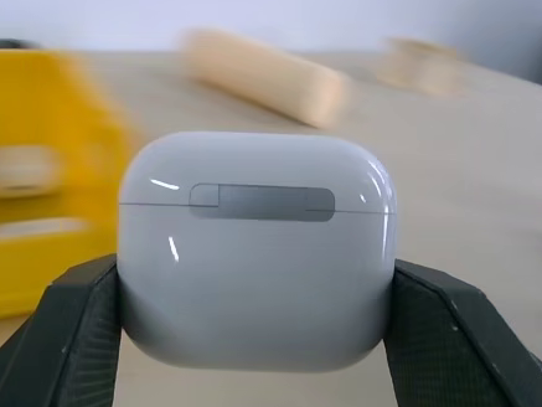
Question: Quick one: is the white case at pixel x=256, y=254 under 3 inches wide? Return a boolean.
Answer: True

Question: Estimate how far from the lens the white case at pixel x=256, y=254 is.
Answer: Roughly 8.7 centimetres.

